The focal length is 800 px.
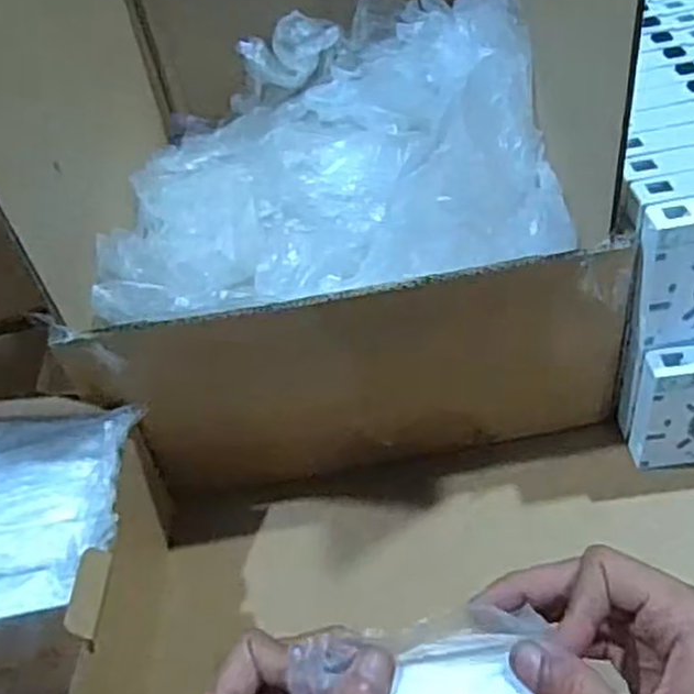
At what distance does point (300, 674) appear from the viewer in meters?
0.337

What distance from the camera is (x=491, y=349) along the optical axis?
435mm

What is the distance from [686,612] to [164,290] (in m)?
0.280

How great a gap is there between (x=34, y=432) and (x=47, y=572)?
0.265ft

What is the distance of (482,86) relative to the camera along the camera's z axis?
0.512 meters

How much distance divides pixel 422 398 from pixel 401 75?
9.98 inches

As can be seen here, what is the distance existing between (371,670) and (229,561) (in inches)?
7.38

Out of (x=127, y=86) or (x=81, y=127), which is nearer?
(x=81, y=127)

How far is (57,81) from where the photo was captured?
42.3 centimetres

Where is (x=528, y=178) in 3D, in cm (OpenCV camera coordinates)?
(12.0, -11.2, 51.2)

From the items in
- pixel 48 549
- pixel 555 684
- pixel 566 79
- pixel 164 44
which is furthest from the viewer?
pixel 164 44

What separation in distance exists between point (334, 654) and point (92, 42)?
0.368 m

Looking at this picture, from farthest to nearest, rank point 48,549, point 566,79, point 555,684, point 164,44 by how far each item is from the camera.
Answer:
point 164,44, point 566,79, point 48,549, point 555,684

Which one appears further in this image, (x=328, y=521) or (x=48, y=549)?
(x=328, y=521)

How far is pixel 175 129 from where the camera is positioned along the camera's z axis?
0.634 meters

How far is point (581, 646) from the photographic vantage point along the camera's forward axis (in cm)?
32.6

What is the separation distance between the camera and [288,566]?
478mm

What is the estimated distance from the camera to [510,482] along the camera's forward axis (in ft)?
1.602

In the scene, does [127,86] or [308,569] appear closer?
[308,569]

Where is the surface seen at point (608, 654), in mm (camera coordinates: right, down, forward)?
(121, 140, 377)

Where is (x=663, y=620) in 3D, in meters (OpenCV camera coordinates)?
(0.124, 0.105, 0.317)

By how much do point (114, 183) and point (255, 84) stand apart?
16.4 centimetres

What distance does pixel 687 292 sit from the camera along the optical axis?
0.413 metres
